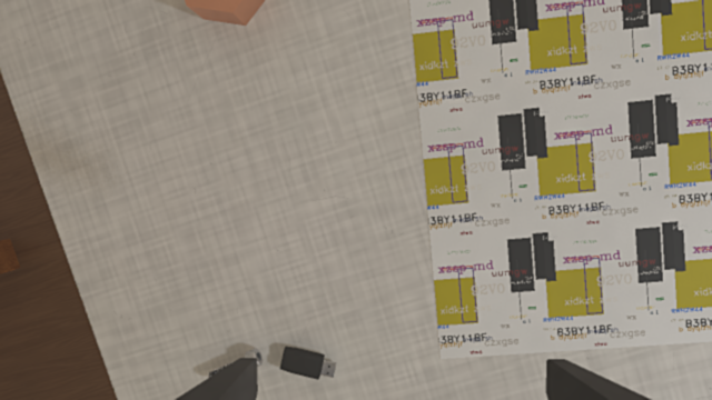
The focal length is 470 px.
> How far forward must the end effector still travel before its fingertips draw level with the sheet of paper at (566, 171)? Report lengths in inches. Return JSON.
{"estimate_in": 4.5}
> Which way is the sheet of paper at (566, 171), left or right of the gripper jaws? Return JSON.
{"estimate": "right"}
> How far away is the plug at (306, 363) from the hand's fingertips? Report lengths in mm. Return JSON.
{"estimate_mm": 131}
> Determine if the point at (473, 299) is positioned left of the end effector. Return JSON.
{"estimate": false}
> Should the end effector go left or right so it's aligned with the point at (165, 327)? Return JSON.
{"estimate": "left"}
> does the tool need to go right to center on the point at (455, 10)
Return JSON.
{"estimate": true}
